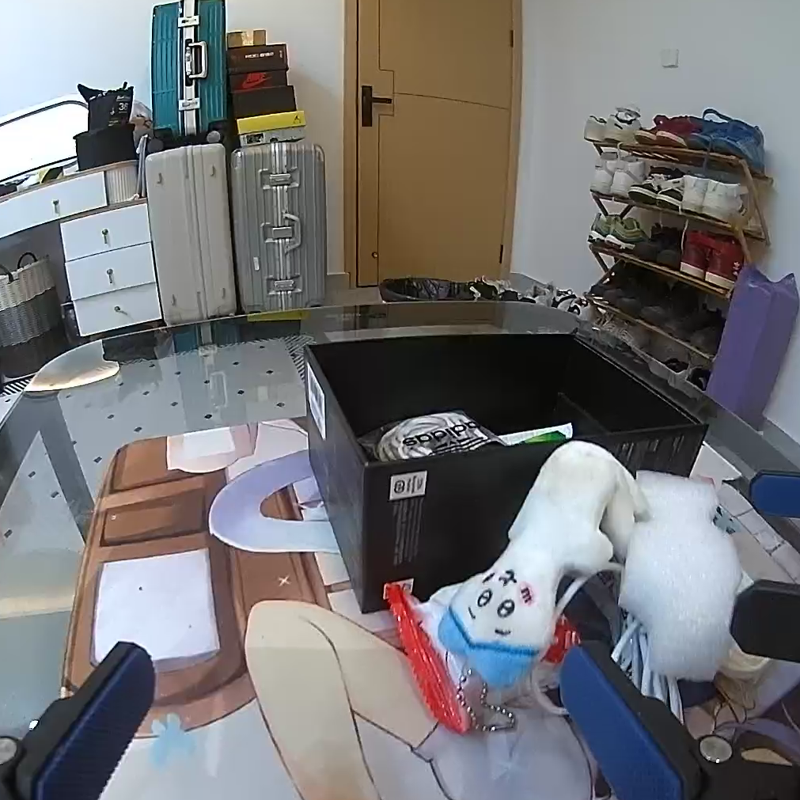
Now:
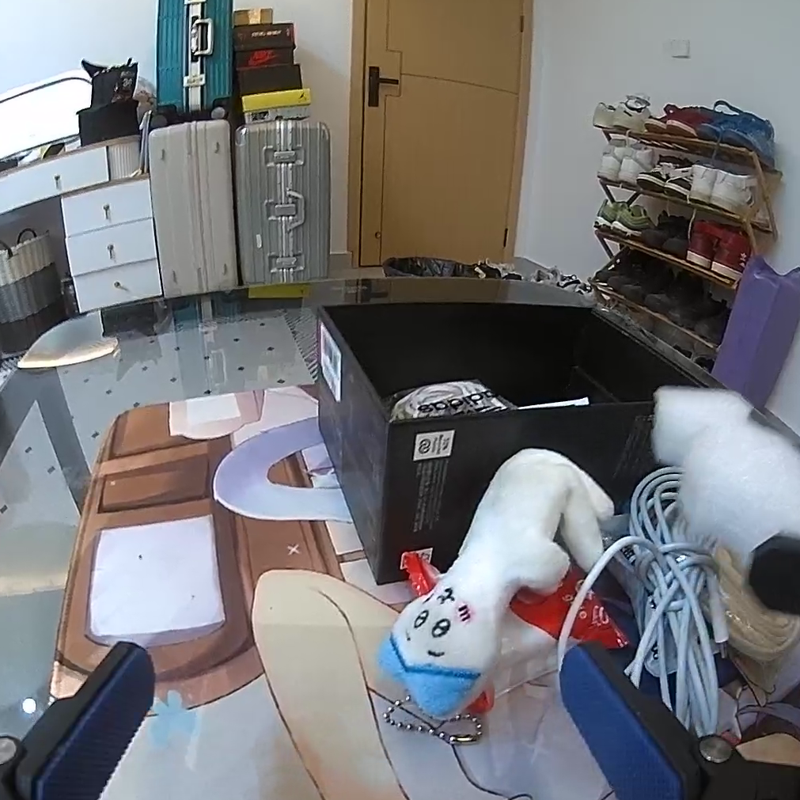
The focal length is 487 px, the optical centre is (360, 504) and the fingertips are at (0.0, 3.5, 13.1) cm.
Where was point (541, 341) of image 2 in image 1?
[527, 370]
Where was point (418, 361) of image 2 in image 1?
[404, 393]
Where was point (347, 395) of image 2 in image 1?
[331, 433]
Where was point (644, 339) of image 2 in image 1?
[631, 365]
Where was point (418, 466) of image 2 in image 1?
[395, 505]
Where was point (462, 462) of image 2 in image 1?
[439, 498]
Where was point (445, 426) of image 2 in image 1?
[419, 466]
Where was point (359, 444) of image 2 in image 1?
[342, 481]
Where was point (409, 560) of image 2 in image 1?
[391, 591]
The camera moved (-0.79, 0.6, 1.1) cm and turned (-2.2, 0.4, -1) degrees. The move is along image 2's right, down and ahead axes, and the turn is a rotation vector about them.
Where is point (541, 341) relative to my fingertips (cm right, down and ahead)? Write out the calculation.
In image 1: (527, 370)
Lens distortion: too large to triangulate
Depth ≈ 26.6 cm
Right of the camera ≈ 10.9 cm
Down from the camera ≈ -9.8 cm
Offset = (right, down, depth) - fingertips = (10.9, -9.8, 26.6) - (0.0, 3.5, 13.1) = (10.9, -13.3, 13.5) cm
Would the fingertips close on that exact spot? no
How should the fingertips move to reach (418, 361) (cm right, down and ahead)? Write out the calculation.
In image 1: (404, 393)
Lens distortion: too large to triangulate
Depth ≈ 25.5 cm
Right of the camera ≈ 3.2 cm
Down from the camera ≈ -7.8 cm
Offset = (right, down, depth) - fingertips = (3.2, -7.8, 25.5) - (0.0, 3.5, 13.1) = (3.2, -11.3, 12.4) cm
Would the fingertips close on that exact spot? no
